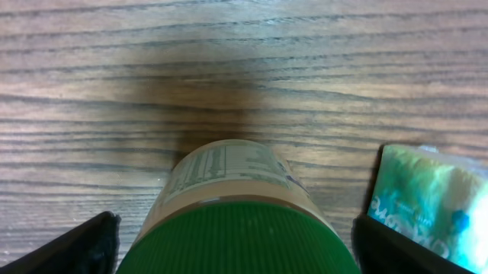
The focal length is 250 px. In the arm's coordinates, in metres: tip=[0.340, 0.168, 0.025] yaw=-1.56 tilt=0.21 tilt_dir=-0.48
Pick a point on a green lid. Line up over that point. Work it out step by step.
Green lid: pixel (234, 237)
Spot straight below the gripper: (235, 189)
Error right in the picture ≈ -0.005 m
Error up in the picture ≈ 0.025 m (measured in the arm's xy plane; from this camera angle, the point appears below the landing spot)
Picture right, in the arm's axes = (cos(yaw), sin(yaw)) = (cos(-1.56), sin(-1.56)) = (0.011, -1.000)
Picture up, in the arm's axes = (-sin(yaw), cos(yaw)) = (1.000, 0.011)
Move = error right × picture right + error up × picture up = -0.005 × (0.011, -1.000) + 0.025 × (1.000, 0.011) = (0.025, 0.005) m
Goal = tip + move = (0.340, 0.168) + (0.025, 0.005) = (0.365, 0.173) m
Length of the move = √(0.025² + 0.005²) = 0.025 m
Lined up already (within 0.02 m)? 0.025 ≥ 0.02, so no
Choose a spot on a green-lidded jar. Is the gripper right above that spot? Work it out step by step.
Green-lidded jar: pixel (234, 221)
Spot straight below the gripper: (235, 189)
Error right in the picture ≈ -0.005 m
Error up in the picture ≈ 0.026 m (measured in the arm's xy plane; from this camera angle, the point appears below the landing spot)
Picture right, in the arm's axes = (cos(yaw), sin(yaw)) = (cos(-1.56), sin(-1.56)) = (0.011, -1.000)
Picture up, in the arm's axes = (-sin(yaw), cos(yaw)) = (1.000, 0.011)
Move = error right × picture right + error up × picture up = -0.005 × (0.011, -1.000) + 0.026 × (1.000, 0.011) = (0.026, 0.005) m
Goal = tip + move = (0.340, 0.168) + (0.026, 0.005) = (0.366, 0.173) m
Length of the move = √(0.026² + 0.005²) = 0.026 m
Lined up (within 0.02 m)? 0.026 ≥ 0.02, so no
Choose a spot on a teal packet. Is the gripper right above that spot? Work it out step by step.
Teal packet: pixel (429, 202)
Spot straight below the gripper: (235, 189)
Error right in the picture ≈ 0.074 m
Error up in the picture ≈ 0.008 m (measured in the arm's xy plane; from this camera angle, the point appears below the landing spot)
Picture right, in the arm's axes = (cos(yaw), sin(yaw)) = (cos(-1.56), sin(-1.56)) = (0.011, -1.000)
Picture up, in the arm's axes = (-sin(yaw), cos(yaw)) = (1.000, 0.011)
Move = error right × picture right + error up × picture up = 0.074 × (0.011, -1.000) + 0.008 × (1.000, 0.011) = (0.009, -0.074) m
Goal = tip + move = (0.340, 0.168) + (0.009, -0.074) = (0.349, 0.094) m
Length of the move = √(0.009² + (-0.074)²) = 0.075 m
Lined up (within 0.02 m)? 0.075 ≥ 0.02, so no
